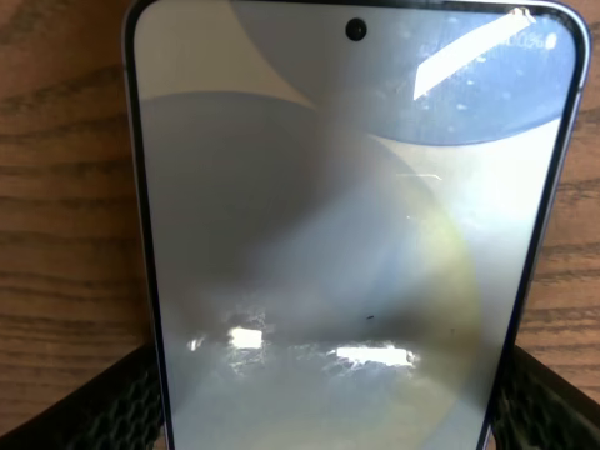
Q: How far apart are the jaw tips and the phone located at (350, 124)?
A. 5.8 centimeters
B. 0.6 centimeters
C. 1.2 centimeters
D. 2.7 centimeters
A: A
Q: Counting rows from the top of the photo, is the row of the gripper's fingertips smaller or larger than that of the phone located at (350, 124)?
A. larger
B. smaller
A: A
